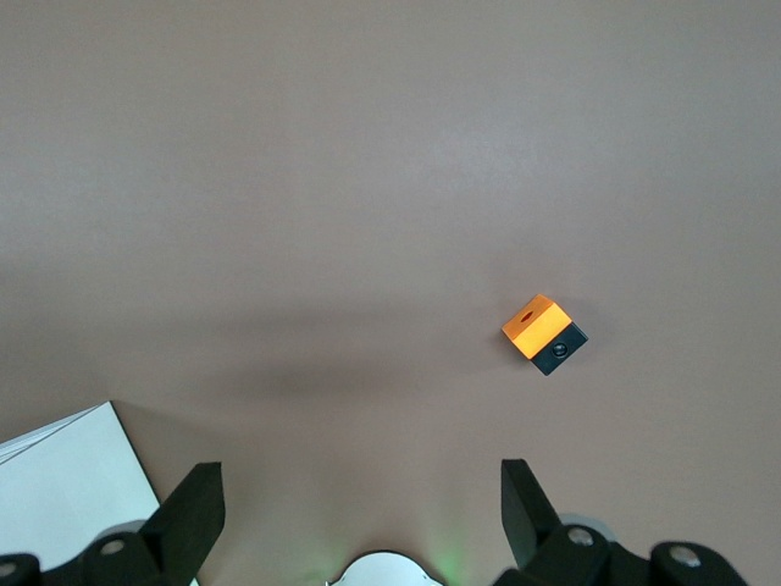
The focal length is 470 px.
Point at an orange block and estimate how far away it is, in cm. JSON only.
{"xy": [541, 320], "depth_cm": 58.4}
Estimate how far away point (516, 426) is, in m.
0.68
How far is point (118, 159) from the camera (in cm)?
64.2
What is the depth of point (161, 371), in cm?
68.9
